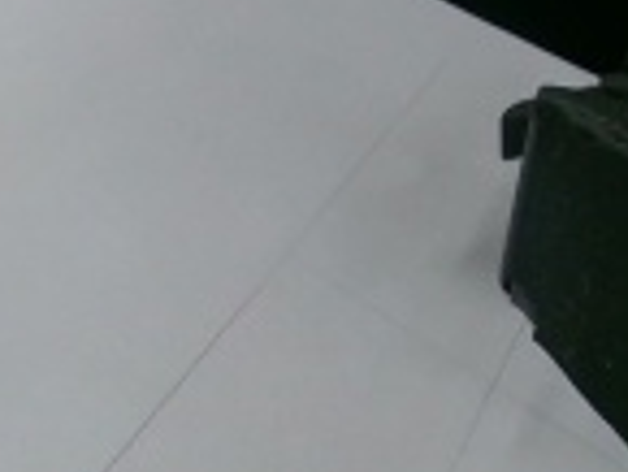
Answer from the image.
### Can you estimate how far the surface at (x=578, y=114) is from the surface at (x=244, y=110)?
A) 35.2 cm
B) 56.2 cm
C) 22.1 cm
A

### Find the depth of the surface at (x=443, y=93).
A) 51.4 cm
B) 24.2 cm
A

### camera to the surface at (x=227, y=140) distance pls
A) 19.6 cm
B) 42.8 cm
B

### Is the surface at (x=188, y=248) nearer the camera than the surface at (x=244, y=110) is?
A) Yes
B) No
A

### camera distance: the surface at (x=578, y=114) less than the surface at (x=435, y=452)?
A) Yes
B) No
A

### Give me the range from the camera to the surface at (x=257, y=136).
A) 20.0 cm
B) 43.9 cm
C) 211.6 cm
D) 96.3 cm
B

